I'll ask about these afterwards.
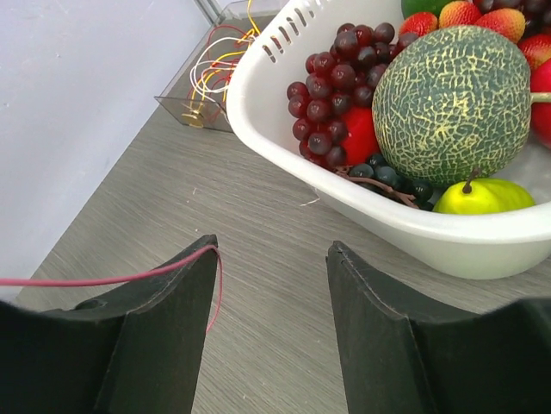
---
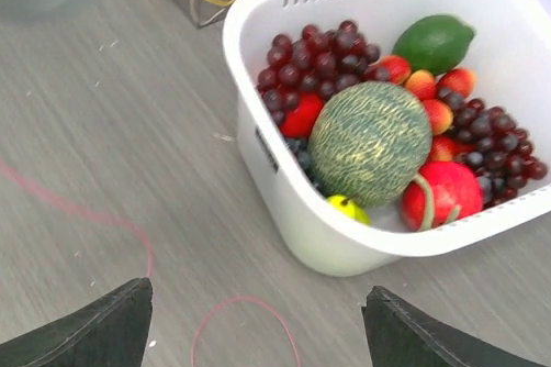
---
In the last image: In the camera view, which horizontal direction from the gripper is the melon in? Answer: Right
